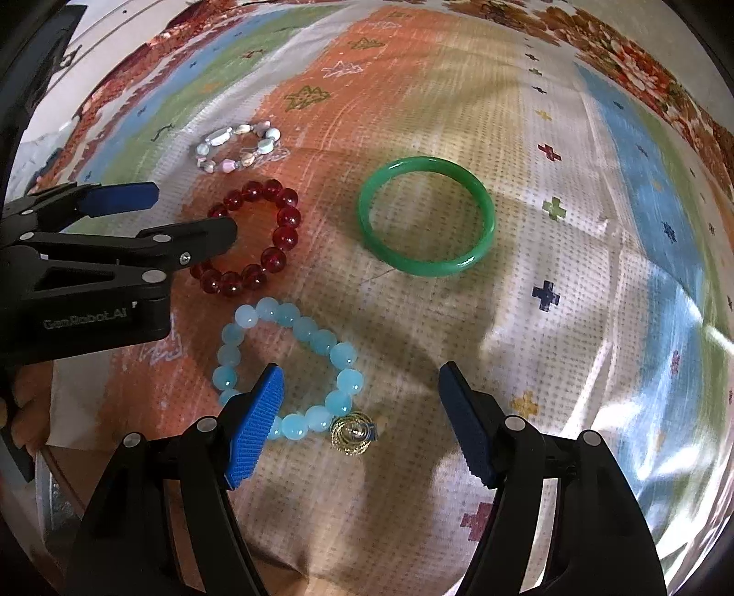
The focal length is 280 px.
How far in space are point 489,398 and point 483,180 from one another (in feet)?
0.40

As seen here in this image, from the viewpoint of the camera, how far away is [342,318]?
12.9 cm

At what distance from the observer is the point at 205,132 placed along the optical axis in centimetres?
17.8

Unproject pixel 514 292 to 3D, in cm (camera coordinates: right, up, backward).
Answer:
(7.2, 0.4, -12.4)

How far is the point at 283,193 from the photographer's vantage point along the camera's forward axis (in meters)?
0.15

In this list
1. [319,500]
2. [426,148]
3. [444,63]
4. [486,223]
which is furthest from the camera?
[444,63]

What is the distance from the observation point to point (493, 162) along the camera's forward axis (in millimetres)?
147

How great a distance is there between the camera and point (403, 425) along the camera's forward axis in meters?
0.11

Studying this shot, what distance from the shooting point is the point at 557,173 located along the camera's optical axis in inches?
5.68

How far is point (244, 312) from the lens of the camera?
129mm

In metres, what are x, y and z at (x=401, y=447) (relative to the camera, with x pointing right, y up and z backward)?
(0.015, -0.062, -0.108)

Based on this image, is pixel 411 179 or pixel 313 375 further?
pixel 411 179

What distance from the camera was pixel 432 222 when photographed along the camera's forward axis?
139 mm

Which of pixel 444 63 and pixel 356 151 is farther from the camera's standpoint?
pixel 444 63

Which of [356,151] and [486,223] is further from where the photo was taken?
[356,151]

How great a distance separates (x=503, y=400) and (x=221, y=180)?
20.8cm

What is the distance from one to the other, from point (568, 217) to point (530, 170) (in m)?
0.04

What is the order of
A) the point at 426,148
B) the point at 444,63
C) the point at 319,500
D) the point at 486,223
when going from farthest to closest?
the point at 444,63, the point at 426,148, the point at 486,223, the point at 319,500

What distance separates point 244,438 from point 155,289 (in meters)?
0.05

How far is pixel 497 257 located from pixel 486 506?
0.12 metres

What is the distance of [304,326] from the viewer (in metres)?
0.12

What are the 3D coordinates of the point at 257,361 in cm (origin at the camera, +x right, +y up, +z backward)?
(-5.1, -2.9, -12.3)

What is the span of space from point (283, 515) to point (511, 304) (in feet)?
0.48
